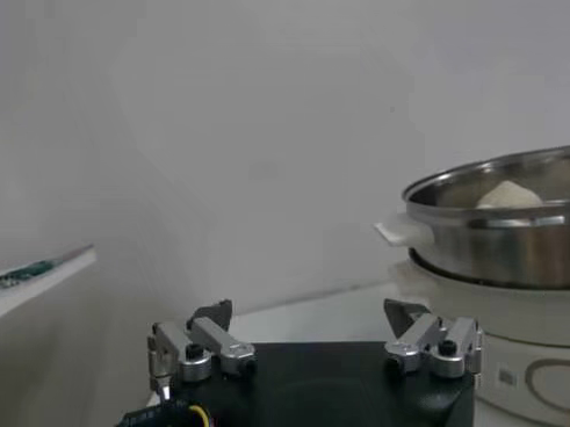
- I'd like the distance from the camera to the point at (492, 174). (Unit: cm) Digits only.
= 53.0
- From where this photo was taken, how far away is the point at (543, 378)? (Unit: cm) Digits only.
= 32.9
- depth from camera for the point at (279, 55)
(Unit: cm) Digits only.
= 65.9
- What is the depth value of the point at (543, 118)? (Unit: cm) Digits only.
= 69.5
- The point at (360, 121) closer than 100 centimetres to the lens?
= Yes
